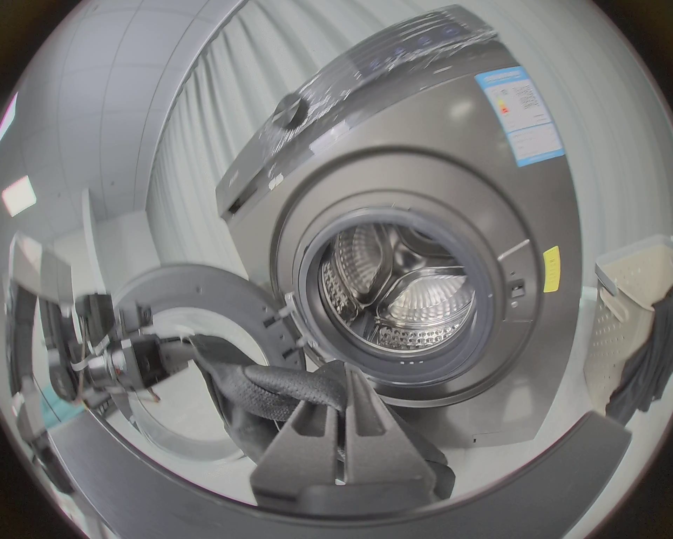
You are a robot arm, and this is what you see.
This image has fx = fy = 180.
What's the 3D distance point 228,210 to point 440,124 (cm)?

42.1

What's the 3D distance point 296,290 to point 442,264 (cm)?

40.0

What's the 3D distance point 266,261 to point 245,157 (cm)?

21.5

